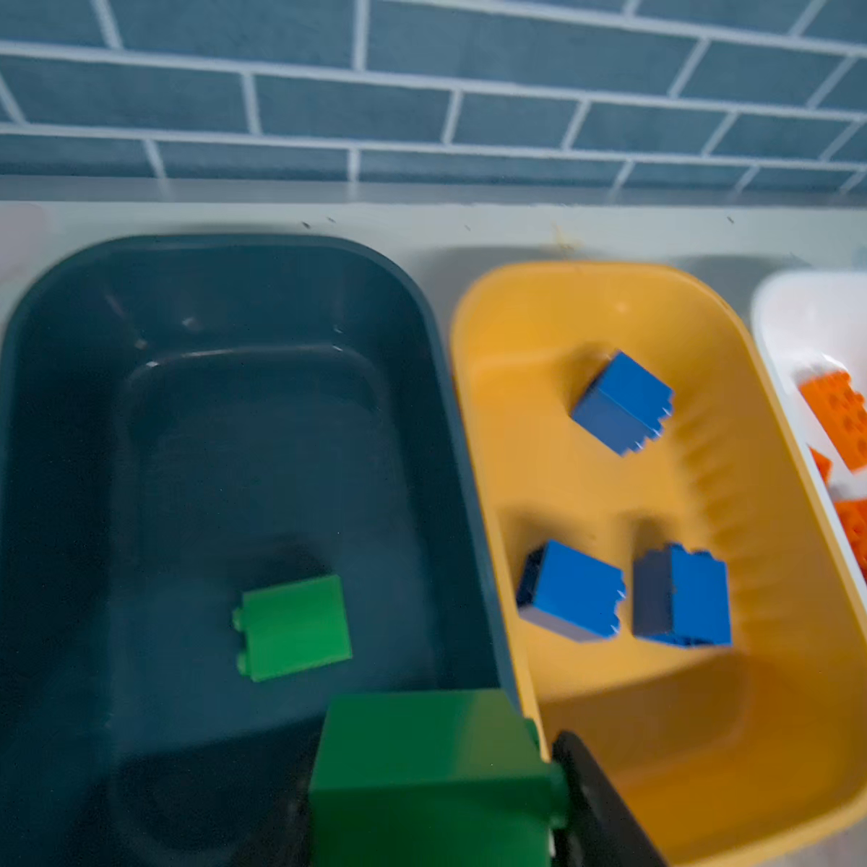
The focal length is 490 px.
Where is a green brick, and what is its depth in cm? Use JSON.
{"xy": [292, 618], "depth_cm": 19.5}
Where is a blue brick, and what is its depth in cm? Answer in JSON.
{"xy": [624, 404], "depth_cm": 26.2}
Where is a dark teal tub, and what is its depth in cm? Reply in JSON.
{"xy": [229, 446], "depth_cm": 24.3}
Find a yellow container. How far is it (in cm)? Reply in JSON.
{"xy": [744, 738], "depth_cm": 24.0}
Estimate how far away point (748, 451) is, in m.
0.253
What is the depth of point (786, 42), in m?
0.322
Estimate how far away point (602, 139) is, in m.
0.365
